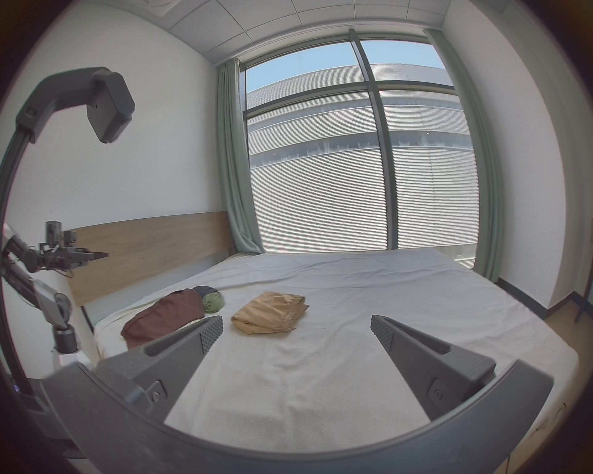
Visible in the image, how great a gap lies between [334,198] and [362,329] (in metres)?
1.230

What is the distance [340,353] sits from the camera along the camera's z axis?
378mm

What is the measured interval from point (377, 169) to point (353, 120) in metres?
0.553

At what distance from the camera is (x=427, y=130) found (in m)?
1.052

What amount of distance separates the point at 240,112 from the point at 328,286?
1.911 m

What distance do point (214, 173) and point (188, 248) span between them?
0.870 m

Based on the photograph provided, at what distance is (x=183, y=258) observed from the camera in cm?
109.0

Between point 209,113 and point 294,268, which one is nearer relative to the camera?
point 294,268

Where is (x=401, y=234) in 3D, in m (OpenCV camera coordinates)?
(0.953, -0.024, 1.296)

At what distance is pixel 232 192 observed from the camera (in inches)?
59.89

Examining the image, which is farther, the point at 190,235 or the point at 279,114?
the point at 279,114

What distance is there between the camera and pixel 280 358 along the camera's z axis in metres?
0.387

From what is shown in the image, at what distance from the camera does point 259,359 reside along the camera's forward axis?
39.0cm

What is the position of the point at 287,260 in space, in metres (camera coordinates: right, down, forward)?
(-0.077, 0.194, 1.343)

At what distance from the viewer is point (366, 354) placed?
1.160ft

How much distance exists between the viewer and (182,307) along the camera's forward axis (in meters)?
0.583

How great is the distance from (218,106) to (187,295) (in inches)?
80.95

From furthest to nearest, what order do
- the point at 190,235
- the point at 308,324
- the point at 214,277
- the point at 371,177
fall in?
the point at 371,177
the point at 190,235
the point at 214,277
the point at 308,324

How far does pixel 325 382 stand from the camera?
0.967 feet

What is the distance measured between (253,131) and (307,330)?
1.941 m

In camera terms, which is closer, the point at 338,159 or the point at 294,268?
the point at 294,268

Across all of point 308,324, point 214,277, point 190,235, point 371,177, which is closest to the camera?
point 308,324

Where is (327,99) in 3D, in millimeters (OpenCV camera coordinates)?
(331, -1435, 1334)
